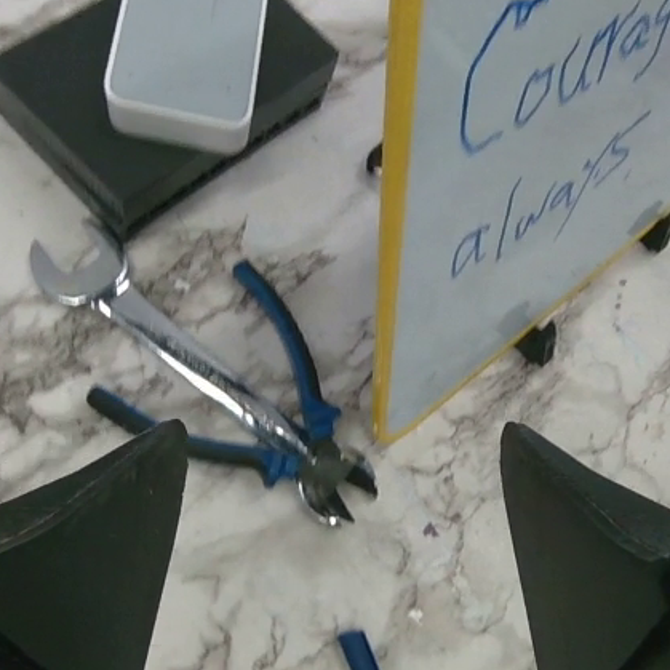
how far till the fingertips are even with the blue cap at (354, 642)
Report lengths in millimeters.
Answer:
12
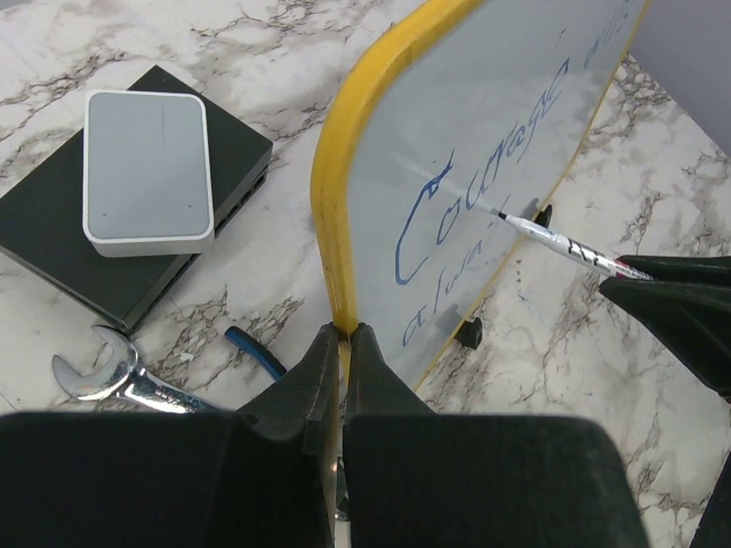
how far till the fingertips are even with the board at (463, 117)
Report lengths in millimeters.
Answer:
35
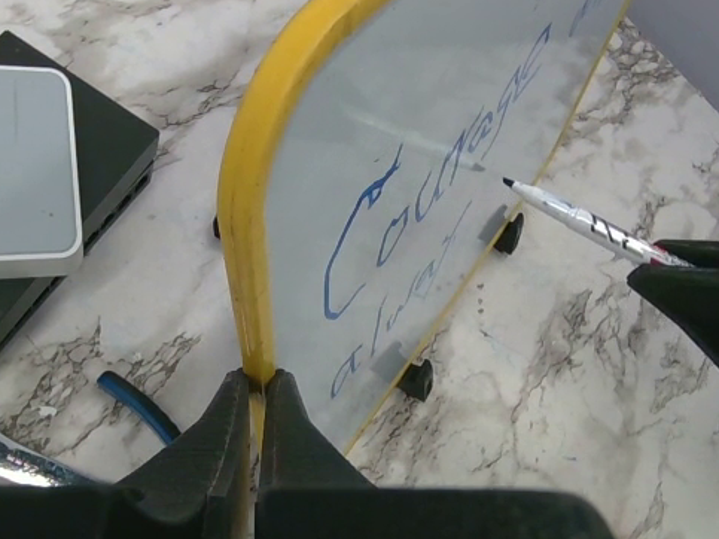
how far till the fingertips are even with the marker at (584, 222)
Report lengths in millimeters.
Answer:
109
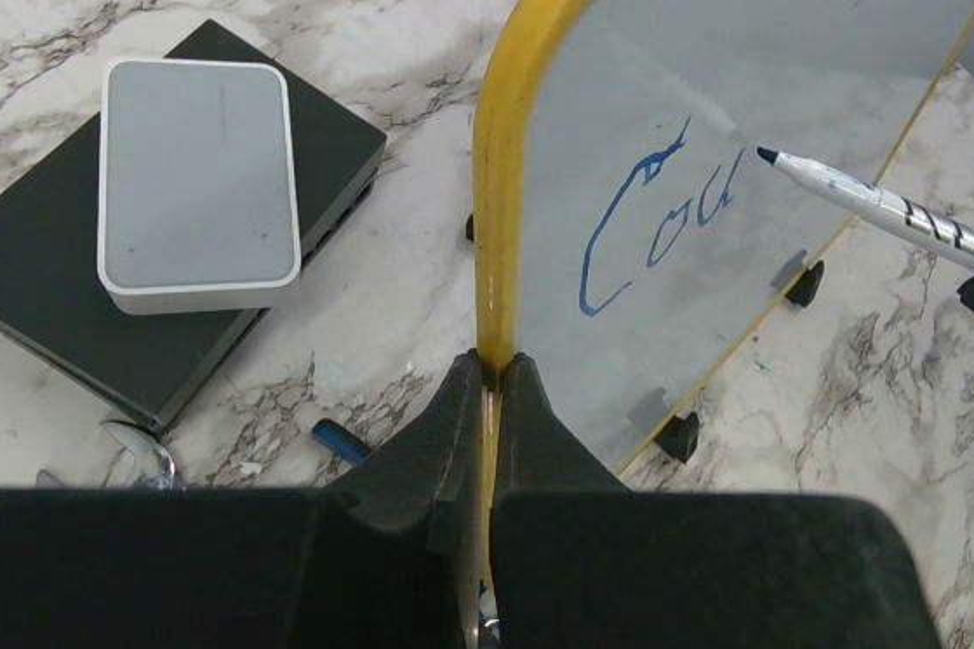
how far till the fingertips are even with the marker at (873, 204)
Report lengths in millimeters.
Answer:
50
